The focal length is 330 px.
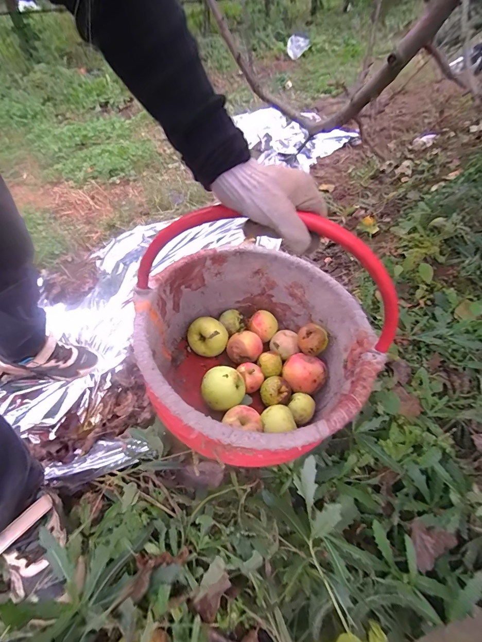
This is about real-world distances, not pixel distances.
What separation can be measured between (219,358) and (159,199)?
88.1 cm

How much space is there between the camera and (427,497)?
51.6 cm

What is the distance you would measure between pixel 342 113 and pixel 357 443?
47.5 centimetres

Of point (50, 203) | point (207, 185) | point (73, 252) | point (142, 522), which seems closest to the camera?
point (207, 185)

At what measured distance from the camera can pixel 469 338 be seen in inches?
30.06

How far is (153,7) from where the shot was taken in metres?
0.294

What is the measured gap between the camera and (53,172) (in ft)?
5.209

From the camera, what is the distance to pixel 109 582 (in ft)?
1.447

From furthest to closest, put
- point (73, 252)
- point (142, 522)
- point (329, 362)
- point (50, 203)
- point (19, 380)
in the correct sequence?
point (50, 203) → point (73, 252) → point (19, 380) → point (329, 362) → point (142, 522)

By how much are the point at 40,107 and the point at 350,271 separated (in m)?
2.446

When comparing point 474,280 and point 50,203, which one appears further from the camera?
point 50,203

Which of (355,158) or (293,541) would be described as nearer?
(293,541)

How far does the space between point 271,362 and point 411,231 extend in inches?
30.20

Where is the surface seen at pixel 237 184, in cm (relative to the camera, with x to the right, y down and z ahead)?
(-0.3, -14.0, 33.5)

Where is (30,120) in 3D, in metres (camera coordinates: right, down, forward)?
(-1.324, -1.262, 2.053)

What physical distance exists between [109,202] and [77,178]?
27.2 cm

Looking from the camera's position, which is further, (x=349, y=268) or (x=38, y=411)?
(x=349, y=268)

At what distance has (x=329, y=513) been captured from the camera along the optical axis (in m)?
0.352

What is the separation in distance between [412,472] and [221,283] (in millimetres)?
478

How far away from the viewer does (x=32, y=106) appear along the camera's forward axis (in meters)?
2.148

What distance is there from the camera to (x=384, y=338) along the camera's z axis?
0.482m

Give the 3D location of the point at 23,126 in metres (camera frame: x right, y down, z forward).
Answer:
(-1.349, -1.209, 2.024)

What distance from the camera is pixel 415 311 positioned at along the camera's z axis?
0.816m
